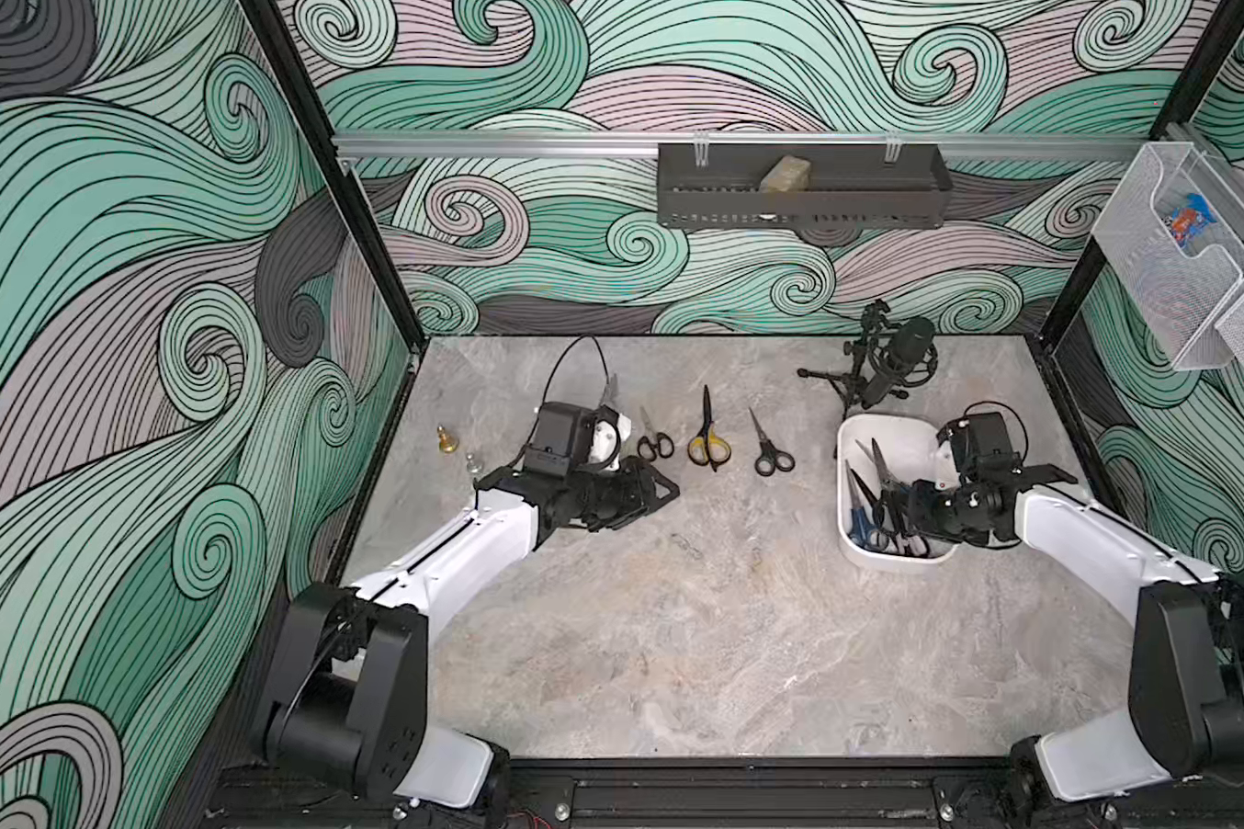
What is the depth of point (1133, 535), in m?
0.542
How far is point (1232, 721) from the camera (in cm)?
44.1
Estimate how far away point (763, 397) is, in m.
1.155
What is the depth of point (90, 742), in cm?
61.0
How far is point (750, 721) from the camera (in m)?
0.817
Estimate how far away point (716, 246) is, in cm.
113.0
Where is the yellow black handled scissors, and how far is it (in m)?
(707, 445), 1.070 m
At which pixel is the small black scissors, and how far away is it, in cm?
(650, 444), 108.7 cm
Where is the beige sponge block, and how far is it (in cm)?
(788, 174), 93.6 cm
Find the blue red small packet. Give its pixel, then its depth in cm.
(1185, 222), 85.9 cm
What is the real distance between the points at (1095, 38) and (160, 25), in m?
1.097
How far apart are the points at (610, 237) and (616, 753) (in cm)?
76.5
